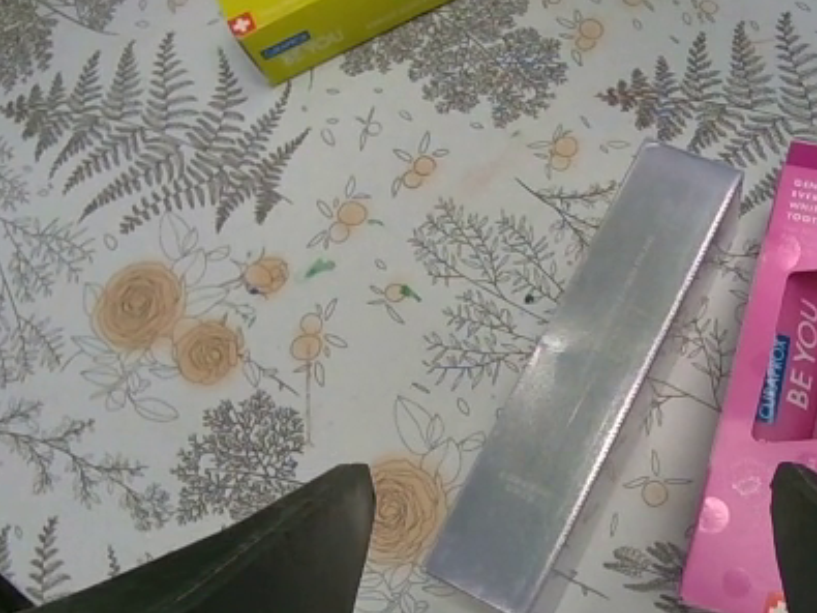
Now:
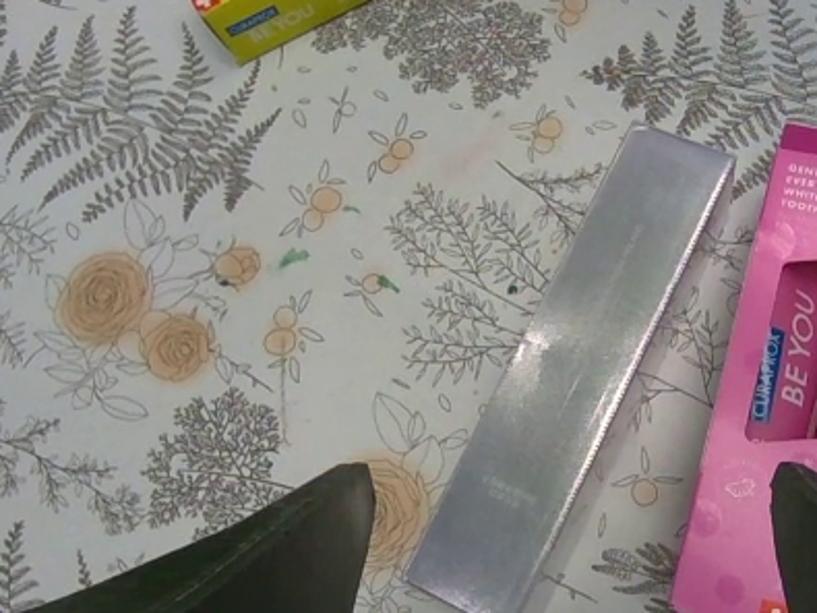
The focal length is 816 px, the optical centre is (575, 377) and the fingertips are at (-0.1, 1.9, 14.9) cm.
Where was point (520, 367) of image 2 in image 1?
[536, 369]
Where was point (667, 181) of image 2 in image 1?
[677, 194]
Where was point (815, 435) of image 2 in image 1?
out of view
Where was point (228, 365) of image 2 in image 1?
[256, 369]
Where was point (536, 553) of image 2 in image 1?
[550, 549]
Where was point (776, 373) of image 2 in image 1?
[782, 377]
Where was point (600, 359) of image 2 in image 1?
[613, 362]
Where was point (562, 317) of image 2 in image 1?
[577, 322]
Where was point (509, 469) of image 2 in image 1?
[525, 465]
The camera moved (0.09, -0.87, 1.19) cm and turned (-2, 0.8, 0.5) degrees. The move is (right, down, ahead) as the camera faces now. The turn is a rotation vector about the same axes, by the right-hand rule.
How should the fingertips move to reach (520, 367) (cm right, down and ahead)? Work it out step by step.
Same point in image 1: (536, 369)
Lens distortion: small
With the camera's turn undone = (536, 369) rotated by (2, -0.8, -0.5) degrees = (524, 341)
Parallax in y = 341 − 367 = -26 px
Pixels from centre = 341 − 377 = -36 px
Depth = (focal length × move down − pixels from centre × move ahead) ÷ parallax = (816 × (-0.87) − (-36) × 1.19) ÷ (-26) = (-709.92 − (-42.84)) ÷ (-26) = -667.08 ÷ (-26) = 25.7 cm
Right of the camera = (x − centre x) × depth ÷ focal length = (520 − 575) × 25.7 ÷ 816 = -1.7 cm
Down from the camera = (y − centre y) × depth ÷ focal length = (367 − 377) × 25.7 ÷ 816 = -0.3 cm
Offset = (right, down, depth) − fingertips = (-1.7, -0.3, 25.7) − (-0.1, 1.9, 14.9) = (-1.6, -2.2, 10.8) cm
Would the fingertips close on that exact spot? no
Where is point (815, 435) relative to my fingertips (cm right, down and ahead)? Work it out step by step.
Same point in image 1: out of view, so can't triangulate
Depth ≈ 26.5 cm
Right of the camera = (x − centre x) × depth ÷ focal length = (815 − 575) × 26.5 ÷ 816 = 7.8 cm
Down from the camera = (y − centre y) × depth ÷ focal length = (435 − 377) × 26.5 ÷ 816 = 1.9 cm
Offset = (right, down, depth) − fingertips = (7.8, 1.9, 26.5) − (-0.1, 1.9, 14.9) = (7.9, 0.0, 11.6) cm
Would the fingertips close on that exact spot? no
